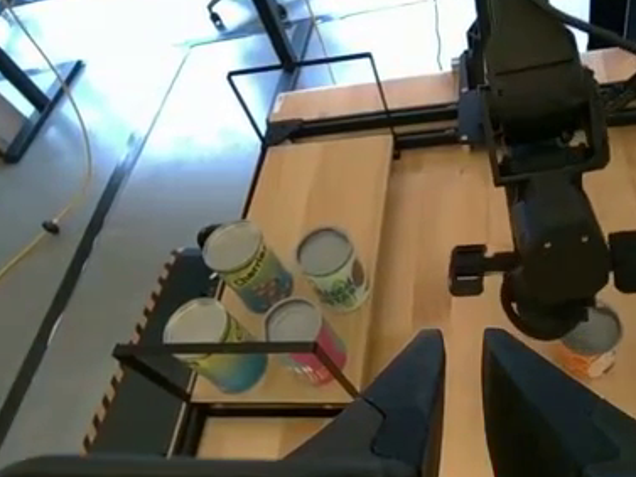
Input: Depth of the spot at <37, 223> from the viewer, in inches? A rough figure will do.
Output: 97 inches
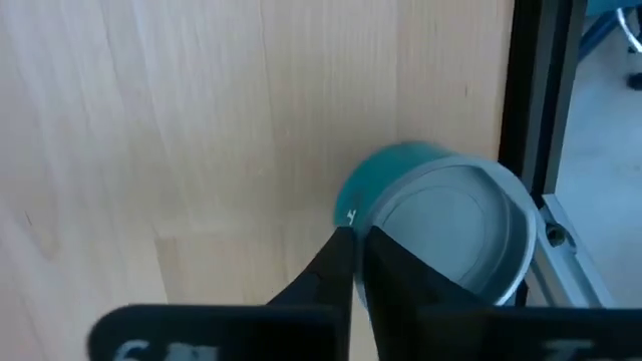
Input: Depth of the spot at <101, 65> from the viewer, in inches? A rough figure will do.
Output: 4 inches
